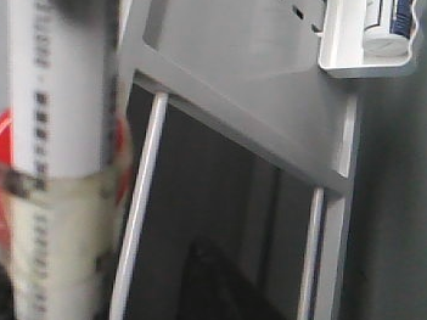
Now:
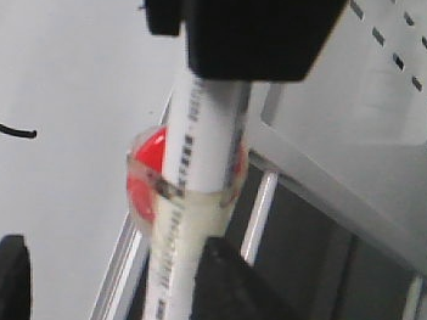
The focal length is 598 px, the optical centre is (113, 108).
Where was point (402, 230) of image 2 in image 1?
[298, 147]
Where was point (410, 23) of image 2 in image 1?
out of view
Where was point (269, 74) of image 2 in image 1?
moved
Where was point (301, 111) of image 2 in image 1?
[185, 37]
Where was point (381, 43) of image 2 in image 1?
out of view
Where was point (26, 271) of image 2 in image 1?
on the gripper
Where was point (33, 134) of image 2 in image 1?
out of view
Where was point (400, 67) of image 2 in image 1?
out of view
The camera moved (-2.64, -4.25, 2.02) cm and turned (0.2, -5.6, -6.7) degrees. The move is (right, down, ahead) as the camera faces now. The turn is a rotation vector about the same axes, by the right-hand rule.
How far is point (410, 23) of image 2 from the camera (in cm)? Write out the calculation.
Same point in image 1: out of view, so can't triangulate
Estimated depth ≈ 51.6 cm
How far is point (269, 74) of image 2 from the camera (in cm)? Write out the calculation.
Same point in image 1: it moved, so can't triangulate
Estimated depth ≈ 9.9 cm
